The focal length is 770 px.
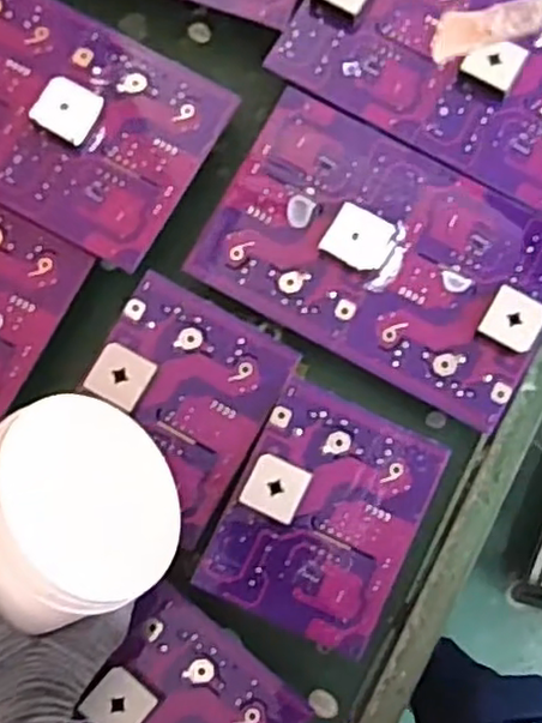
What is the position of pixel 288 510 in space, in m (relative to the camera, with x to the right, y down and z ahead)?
(0.009, 0.080, 0.405)

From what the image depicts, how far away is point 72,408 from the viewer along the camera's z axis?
1.133 ft

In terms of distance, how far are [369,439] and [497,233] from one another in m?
0.14

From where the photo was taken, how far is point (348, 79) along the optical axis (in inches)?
18.46

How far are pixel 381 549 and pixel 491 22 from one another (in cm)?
27.4

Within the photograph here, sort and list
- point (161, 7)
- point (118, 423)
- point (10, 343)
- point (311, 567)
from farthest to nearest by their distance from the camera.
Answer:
point (161, 7)
point (10, 343)
point (311, 567)
point (118, 423)

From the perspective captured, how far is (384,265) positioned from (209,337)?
0.11 meters

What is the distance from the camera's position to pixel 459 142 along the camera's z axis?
1.495ft

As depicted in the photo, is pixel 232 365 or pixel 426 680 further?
pixel 426 680

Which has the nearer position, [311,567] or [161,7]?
[311,567]

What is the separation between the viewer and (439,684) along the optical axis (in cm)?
115.1

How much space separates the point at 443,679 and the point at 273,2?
1.01 metres

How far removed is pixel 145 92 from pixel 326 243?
0.15m

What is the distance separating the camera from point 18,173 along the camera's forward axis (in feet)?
1.53

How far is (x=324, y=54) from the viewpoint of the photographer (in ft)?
1.55

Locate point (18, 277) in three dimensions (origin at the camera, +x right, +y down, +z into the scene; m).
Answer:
(-0.144, -0.047, 0.456)

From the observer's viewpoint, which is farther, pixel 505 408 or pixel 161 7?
pixel 161 7

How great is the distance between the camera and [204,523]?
0.42 m

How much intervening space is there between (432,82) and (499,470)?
233 mm

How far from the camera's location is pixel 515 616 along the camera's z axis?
1393mm

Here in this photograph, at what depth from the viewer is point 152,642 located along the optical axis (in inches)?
15.82

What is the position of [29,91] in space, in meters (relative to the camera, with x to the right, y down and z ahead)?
(-0.142, -0.158, 0.481)

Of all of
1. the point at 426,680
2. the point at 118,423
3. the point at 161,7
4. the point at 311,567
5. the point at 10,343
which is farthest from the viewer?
the point at 426,680
